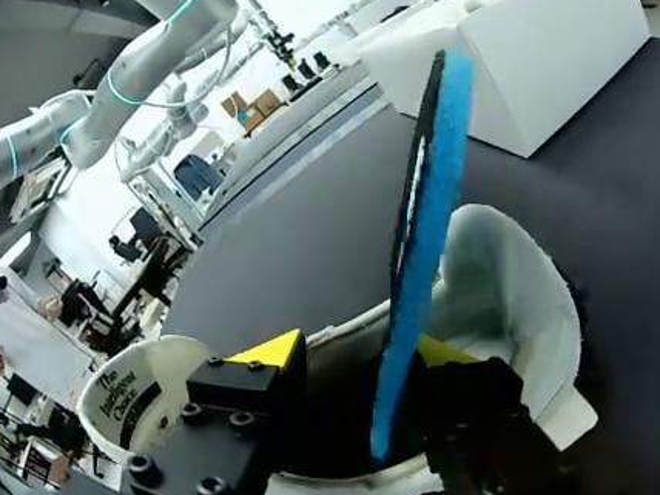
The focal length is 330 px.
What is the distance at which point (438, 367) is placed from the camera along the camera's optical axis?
8.5 centimetres

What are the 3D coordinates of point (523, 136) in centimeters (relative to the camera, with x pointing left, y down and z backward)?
(-17.2, -9.6, -23.9)

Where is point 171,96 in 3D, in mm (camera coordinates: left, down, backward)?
(670, -601, -1121)

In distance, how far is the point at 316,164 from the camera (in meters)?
0.685

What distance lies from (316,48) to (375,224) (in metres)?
3.891

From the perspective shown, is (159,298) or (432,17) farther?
(159,298)

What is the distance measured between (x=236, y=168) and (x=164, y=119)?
0.502 meters

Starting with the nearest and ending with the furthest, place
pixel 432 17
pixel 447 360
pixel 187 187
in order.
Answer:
1. pixel 447 360
2. pixel 432 17
3. pixel 187 187

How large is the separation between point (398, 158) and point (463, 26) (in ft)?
0.830

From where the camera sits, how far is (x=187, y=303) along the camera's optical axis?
639mm

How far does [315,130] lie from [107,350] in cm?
435.5

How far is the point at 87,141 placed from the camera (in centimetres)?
48.7

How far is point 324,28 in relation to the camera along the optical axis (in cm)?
306.5

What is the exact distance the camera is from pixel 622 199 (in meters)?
0.156

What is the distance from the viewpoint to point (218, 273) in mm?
627

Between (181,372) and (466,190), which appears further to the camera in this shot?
(466,190)

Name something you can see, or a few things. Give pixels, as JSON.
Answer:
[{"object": "blue-edged insole", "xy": [418, 222]}]

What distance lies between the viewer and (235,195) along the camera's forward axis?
1107mm
